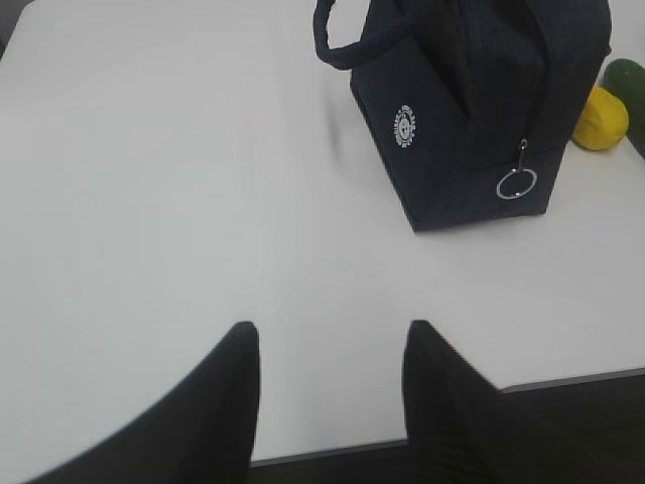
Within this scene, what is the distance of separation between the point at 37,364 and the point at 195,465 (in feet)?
1.06

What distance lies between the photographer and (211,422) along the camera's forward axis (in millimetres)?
78

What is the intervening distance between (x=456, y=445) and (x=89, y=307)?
335mm

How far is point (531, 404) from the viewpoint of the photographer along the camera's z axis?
0.33 metres

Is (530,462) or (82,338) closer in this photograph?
(530,462)

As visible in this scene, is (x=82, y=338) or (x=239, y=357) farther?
(x=82, y=338)

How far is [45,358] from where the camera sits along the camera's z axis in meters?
0.34

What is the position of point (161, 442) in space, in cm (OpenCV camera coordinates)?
(-2.3, 3.1, 7.1)

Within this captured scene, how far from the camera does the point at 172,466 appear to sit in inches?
2.54

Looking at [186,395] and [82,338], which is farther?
[82,338]

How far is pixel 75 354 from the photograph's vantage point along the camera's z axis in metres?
0.34

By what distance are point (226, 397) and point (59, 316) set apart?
1.033ft

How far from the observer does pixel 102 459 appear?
0.07 meters

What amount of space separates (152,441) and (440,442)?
0.05 metres

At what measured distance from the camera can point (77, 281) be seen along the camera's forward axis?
0.36 meters

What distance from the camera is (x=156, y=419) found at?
0.08m

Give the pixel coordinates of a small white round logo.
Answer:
(405, 125)

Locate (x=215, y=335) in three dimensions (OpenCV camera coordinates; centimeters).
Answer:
(-7.5, 7.7, 34.9)
